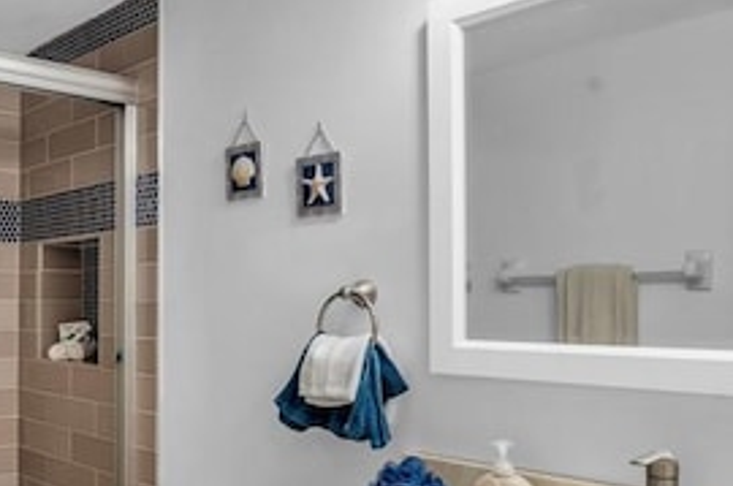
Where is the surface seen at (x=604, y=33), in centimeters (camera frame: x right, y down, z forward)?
(38, -34, 153)

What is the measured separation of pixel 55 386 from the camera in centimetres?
263

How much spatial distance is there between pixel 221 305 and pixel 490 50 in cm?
90

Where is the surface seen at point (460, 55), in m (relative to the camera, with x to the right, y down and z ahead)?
(0.16, -0.35, 1.65)

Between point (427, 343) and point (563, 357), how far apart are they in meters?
0.27

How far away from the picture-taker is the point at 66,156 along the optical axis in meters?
2.59

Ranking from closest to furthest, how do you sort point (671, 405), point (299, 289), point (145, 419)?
point (671, 405) → point (299, 289) → point (145, 419)

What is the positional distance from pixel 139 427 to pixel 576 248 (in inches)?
54.3

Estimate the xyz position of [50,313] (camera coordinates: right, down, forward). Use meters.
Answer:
(-1.09, 0.24, 2.69)

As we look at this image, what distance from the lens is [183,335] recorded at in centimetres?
221

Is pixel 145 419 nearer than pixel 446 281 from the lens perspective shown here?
No

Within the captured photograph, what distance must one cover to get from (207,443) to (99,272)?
2.40 feet

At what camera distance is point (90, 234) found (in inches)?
99.3

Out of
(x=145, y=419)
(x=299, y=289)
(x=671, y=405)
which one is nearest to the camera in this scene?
(x=671, y=405)

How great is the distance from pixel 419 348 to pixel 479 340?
5.1 inches

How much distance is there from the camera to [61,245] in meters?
2.67

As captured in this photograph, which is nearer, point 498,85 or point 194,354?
point 498,85

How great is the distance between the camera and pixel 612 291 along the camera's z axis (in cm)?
149

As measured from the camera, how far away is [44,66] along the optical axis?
7.09 feet

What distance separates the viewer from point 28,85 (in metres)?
2.15

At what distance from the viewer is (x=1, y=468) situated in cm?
269

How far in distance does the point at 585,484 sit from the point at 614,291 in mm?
324
